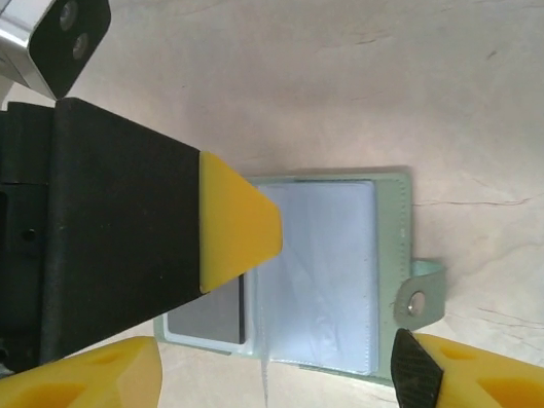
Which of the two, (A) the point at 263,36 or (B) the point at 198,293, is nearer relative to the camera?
(B) the point at 198,293

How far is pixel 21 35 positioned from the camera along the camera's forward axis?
118 millimetres

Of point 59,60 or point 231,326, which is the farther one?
point 231,326

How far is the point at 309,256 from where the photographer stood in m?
0.217

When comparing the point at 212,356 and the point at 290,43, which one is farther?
the point at 212,356

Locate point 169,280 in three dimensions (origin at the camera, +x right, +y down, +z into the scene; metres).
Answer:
(-0.024, 0.018, 0.095)

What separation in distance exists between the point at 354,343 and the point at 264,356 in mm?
53

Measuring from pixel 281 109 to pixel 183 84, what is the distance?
0.226 feet

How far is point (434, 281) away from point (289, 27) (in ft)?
0.484

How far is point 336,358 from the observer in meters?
0.207

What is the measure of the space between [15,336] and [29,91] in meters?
0.276

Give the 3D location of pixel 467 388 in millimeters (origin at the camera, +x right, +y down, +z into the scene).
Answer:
(31, 30, 65)

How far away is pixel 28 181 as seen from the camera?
0.308 ft

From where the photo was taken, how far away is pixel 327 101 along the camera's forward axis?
208 millimetres

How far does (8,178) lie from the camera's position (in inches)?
3.63

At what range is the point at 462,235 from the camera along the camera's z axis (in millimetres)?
184

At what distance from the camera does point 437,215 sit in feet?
0.618

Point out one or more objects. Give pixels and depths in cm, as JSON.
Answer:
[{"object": "dark grey card", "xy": [211, 312], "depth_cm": 23.3}, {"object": "card holder", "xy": [329, 265], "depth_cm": 21.2}]
